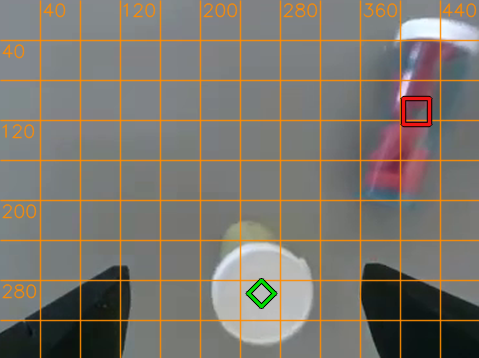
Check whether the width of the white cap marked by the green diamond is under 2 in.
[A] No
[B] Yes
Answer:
[B]
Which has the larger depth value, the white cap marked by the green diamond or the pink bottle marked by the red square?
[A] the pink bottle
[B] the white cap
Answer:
[A]
